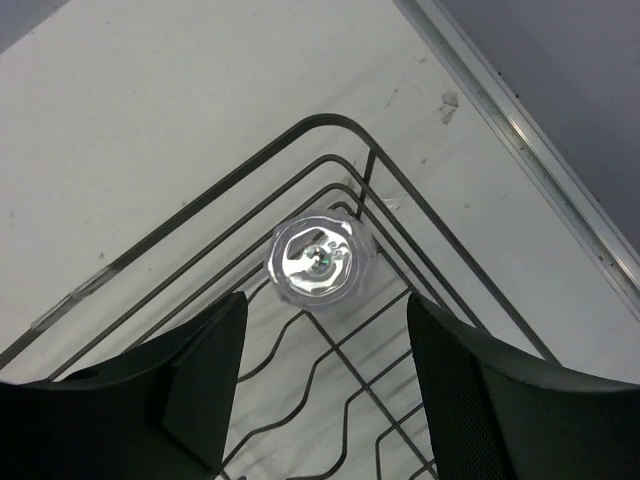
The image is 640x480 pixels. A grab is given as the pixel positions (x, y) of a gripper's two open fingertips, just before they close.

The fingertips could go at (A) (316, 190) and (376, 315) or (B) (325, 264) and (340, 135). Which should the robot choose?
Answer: A

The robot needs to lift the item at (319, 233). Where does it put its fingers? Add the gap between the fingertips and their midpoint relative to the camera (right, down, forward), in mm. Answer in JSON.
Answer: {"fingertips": [[313, 327], [335, 196]], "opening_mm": 71, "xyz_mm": [-2, 8, 212]}

